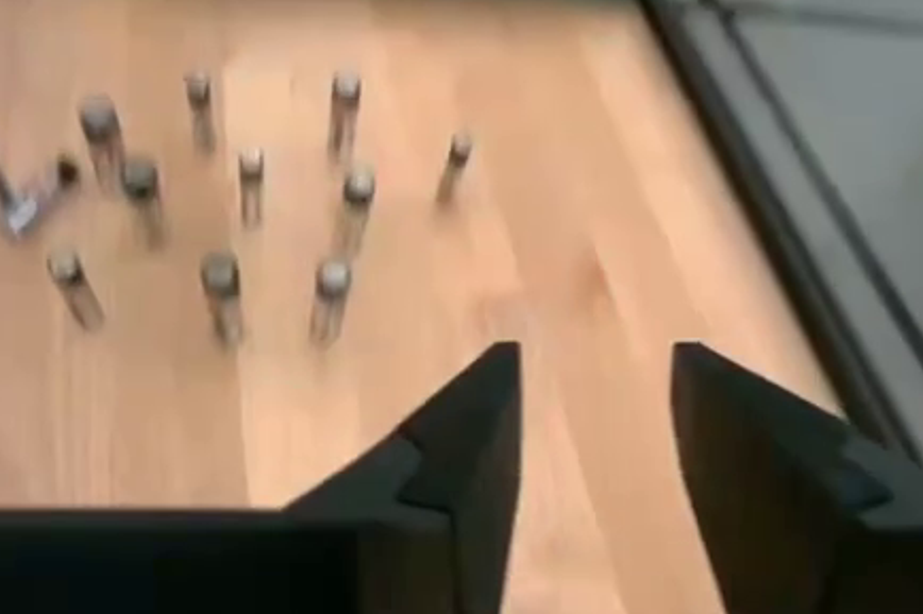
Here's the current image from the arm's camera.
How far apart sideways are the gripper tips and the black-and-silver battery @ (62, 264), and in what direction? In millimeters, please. For the black-and-silver battery @ (62, 264): 188 mm left.
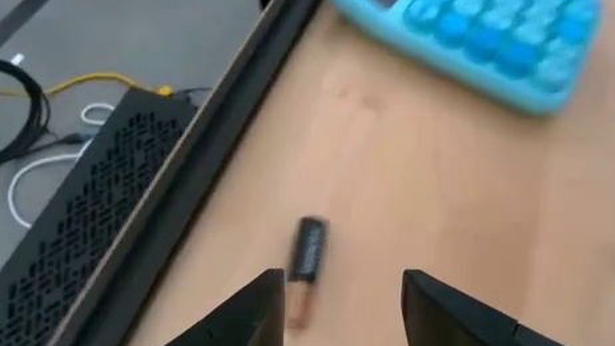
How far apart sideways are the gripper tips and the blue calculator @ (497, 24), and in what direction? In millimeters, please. For the blue calculator @ (497, 24): 96 mm right.
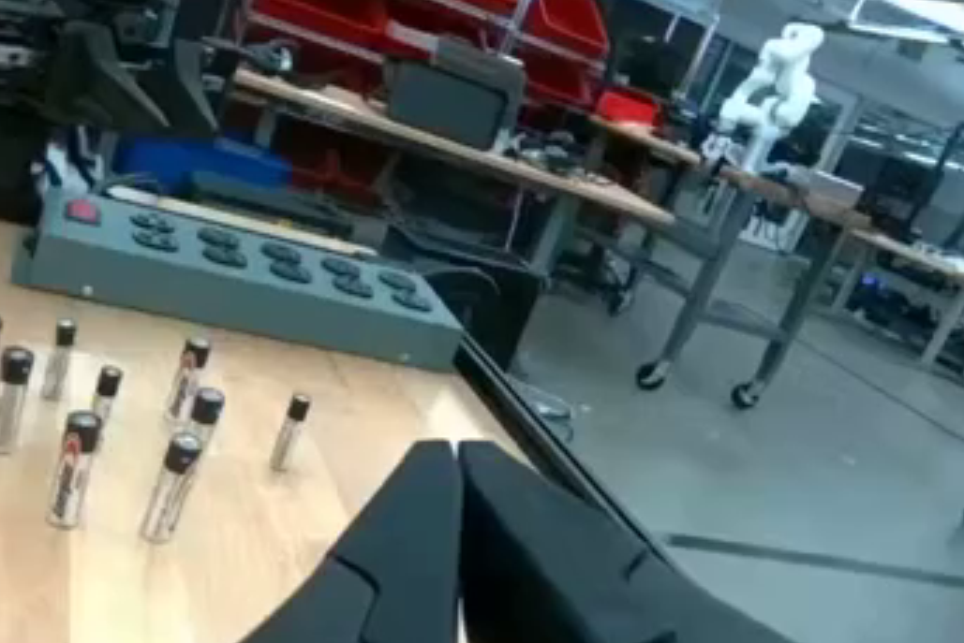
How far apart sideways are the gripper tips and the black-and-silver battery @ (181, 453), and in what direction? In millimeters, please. For the black-and-silver battery @ (181, 453): 89 mm left.
